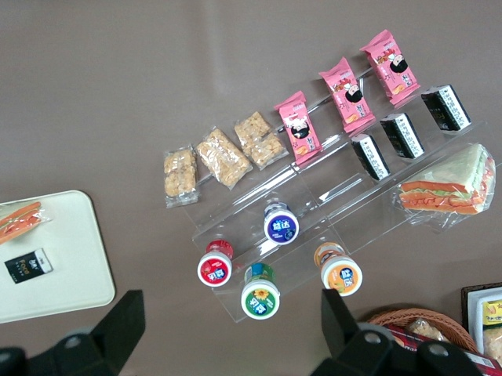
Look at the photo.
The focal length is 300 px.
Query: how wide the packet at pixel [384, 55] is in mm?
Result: 52 mm
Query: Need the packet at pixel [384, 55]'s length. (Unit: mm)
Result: 121 mm
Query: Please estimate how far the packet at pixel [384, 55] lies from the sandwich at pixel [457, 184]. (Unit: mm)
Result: 278 mm
